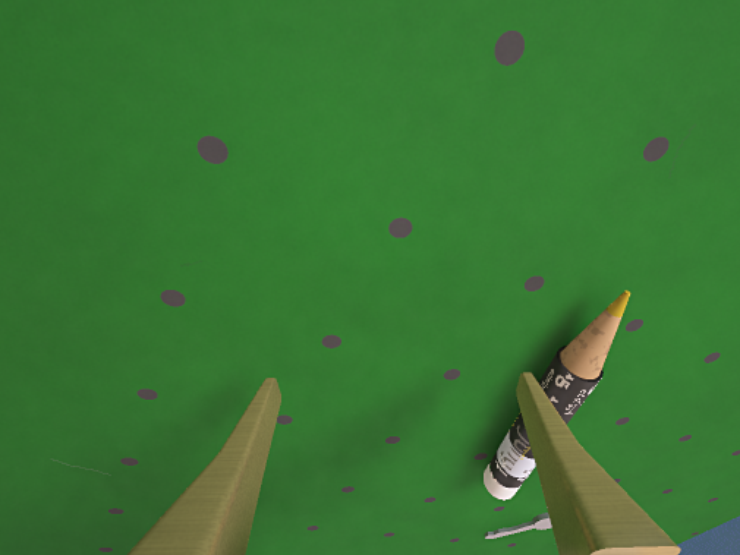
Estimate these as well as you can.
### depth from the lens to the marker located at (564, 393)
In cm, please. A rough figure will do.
14

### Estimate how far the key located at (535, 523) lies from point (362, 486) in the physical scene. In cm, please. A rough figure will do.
13

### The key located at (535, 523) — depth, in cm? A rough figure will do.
25

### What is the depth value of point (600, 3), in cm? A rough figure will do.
8

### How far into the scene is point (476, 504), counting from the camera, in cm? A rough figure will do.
23

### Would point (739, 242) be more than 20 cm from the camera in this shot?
no

